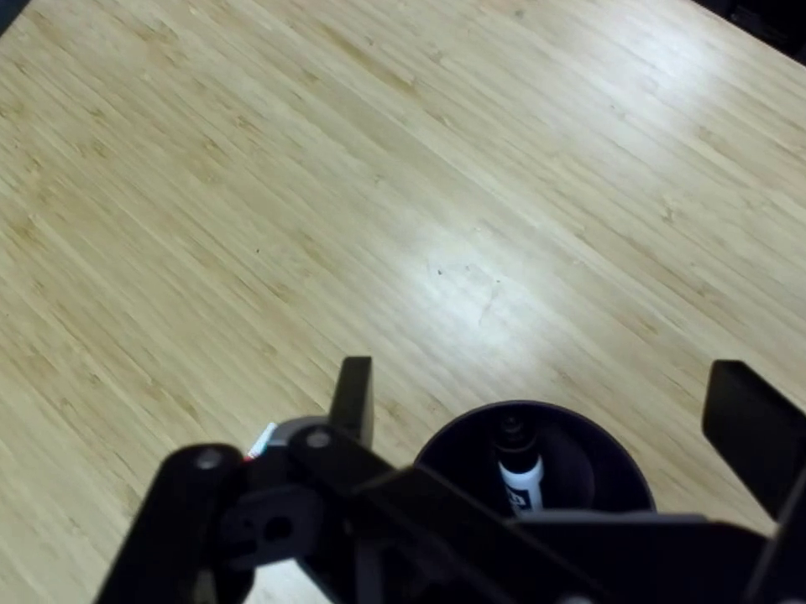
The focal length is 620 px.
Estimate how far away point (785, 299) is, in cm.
31.8
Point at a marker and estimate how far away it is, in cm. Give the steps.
Position in the image: (515, 437)
Opposite edges: (499, 468), (541, 458)
Size in the image = sqrt((541 - 499)^2 + (468 - 458)^2) = 43 px
Real size ≈ 1.6 cm
Depth = focal length * real size / size in the image = 620 * 1.6 / 43 = 23.1 cm
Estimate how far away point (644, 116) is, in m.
0.343
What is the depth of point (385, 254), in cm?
35.9
